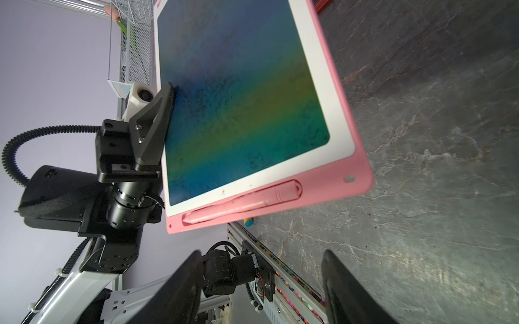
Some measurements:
To line the gripper up with the large pink writing tablet at [244, 98], it should move one centimetre left and seven centimetres up.
The axial distance from the jaws to the large pink writing tablet at [244, 98] is seven centimetres.
